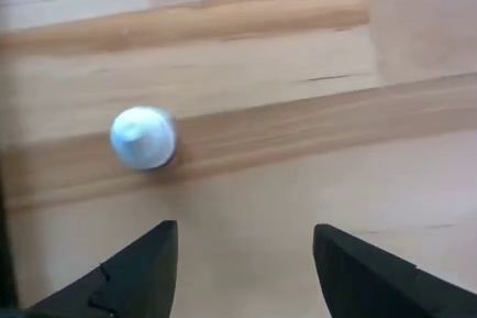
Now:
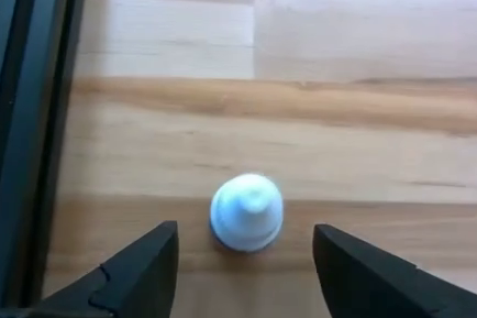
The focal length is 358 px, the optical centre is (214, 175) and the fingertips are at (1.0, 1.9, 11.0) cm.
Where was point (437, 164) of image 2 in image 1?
[325, 59]
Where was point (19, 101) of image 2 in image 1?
out of view
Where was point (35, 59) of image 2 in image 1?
out of view
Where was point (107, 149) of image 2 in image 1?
[29, 100]
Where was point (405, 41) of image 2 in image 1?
out of view
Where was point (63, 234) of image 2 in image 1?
[11, 181]
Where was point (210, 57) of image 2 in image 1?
out of view
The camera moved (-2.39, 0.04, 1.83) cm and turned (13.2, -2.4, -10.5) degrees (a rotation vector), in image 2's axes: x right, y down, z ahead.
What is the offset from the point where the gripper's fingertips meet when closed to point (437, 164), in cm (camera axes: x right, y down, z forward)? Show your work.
Match in image 1: (325, 59)
Lens distortion: small
Without the rotation = (325, 59) rotated by (-13.2, 2.4, 10.5) degrees = (348, 166)
Disparity in x = 348 - 437 = -89 px
Pixels from centre = 348 - 214 = 134 px
Depth = (focal length * move right - pixels from centre * move ahead) / disparity = (358 * (-2.39) - 134 * 1.83) / (-89) = (-855.62 - 245.22) / (-89) = -1100.84 / (-89) = 12.4 cm
Right of the camera: about 7.9 cm
Down from the camera: about -0.4 cm
Offset = (right, down, depth) - fingertips = (7.9, -0.4, 12.4) - (1.0, 1.9, 11.0) = (6.9, -2.3, 1.4) cm
Would the fingertips close on that exact spot? no
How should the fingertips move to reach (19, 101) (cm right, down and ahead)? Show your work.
Match in image 1: out of view, so can't triangulate
Depth: about 10.9 cm
Right of the camera = (x - centre x) * depth / focal length = (19 - 214) * 10.9 / 358 = -5.9 cm
Down from the camera = (y - centre y) * depth / focal length = (101 - 175) * 10.9 / 358 = -2.3 cm
Offset = (right, down, depth) - fingertips = (-5.9, -2.3, 10.9) - (1.0, 1.9, 11.0) = (-6.9, -4.2, -0.1) cm
Would the fingertips close on that exact spot? no
